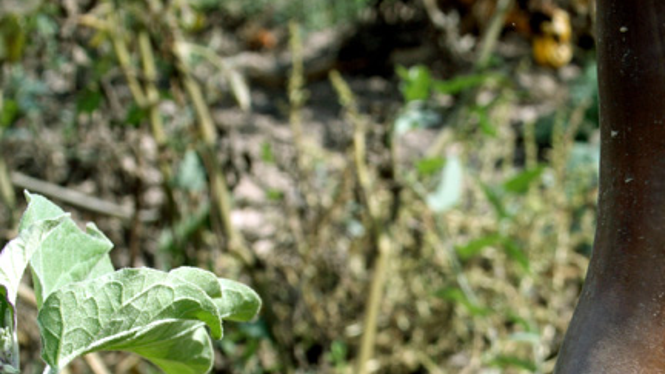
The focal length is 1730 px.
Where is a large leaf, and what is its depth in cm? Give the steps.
Pixel: (145, 319)
Edge pixels: (39, 323), (257, 310)
Span in pixels = sqrt((257 - 39)**2 + (323 - 310)**2) = 218 px
Real span ~ 6.4 cm
Distance = focal length * real span / span in pixels = 1730 * 6.4 / 218 = 50.8 cm
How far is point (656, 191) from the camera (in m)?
0.48
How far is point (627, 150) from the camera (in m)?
0.48
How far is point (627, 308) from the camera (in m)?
0.49
